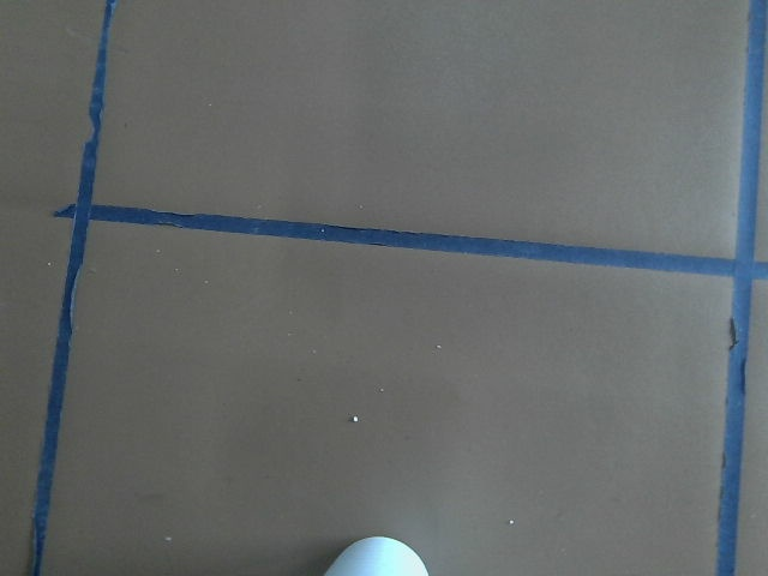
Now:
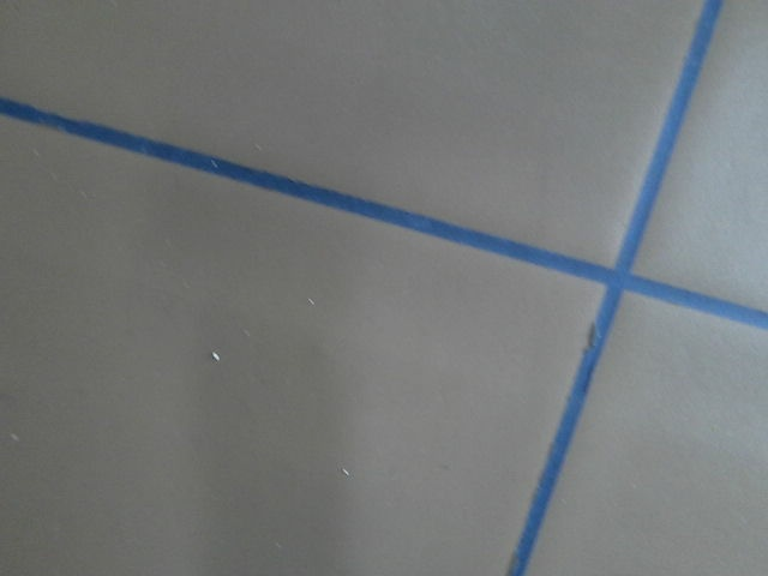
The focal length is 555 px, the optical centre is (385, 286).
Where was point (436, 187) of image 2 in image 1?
[538, 213]
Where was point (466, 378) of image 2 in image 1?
[611, 398]
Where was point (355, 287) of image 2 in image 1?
[478, 324]
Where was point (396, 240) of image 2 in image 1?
[510, 270]
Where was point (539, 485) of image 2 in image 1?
[718, 504]
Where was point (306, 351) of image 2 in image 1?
[440, 397]
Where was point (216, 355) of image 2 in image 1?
[355, 418]
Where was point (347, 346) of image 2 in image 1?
[481, 385]
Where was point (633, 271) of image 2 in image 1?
[756, 258]
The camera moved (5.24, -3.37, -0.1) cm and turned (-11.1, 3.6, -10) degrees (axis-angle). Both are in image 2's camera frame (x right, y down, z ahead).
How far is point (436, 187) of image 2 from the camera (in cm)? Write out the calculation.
Match in image 1: (538, 213)
Lens distortion: small
Corrected for the turn = (538, 213) rotated by (11.1, -3.6, 10) degrees = (527, 128)
Shift in x = 527 - 436 = 91 px
Pixels from centre = 527 - 385 = 142 px
Depth = (focal length × move right - pixels from centre × move ahead) / shift = (555 × 5.24 - 142 × (-0.1)) / 91 = (2908.2 - (-14.2)) / 91 = 2922.4 / 91 = 32.1 cm
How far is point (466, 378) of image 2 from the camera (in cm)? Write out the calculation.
Match in image 1: (611, 398)
Lens distortion: small
Corrected for the turn = (611, 398) rotated by (11.1, -3.6, 10) degrees = (554, 321)
Shift in x = 554 - 466 = 88 px
Pixels from centre = 554 - 385 = 169 px
Depth = (focal length × move right - pixels from centre × move ahead) / shift = (555 × 5.24 - 169 × (-0.1)) / 88 = (2908.2 - (-16.9)) / 88 = 2925.1 / 88 = 33.2 cm
